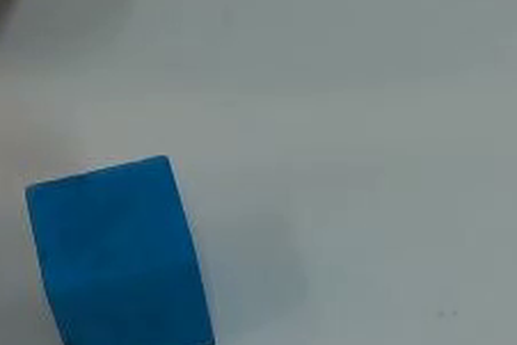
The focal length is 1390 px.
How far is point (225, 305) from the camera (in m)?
0.493
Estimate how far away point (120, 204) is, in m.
0.459
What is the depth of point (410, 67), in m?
0.570
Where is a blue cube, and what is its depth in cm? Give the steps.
Pixel: (120, 266)
Edges: (44, 286), (194, 249)
Span in pixels = √((194 − 44)² + (286 − 249)²) = 154 px
Real span ≈ 4.8 cm
Depth = focal length × real span ÷ span in pixels = 1390 × 4.8 ÷ 154 = 43.3 cm
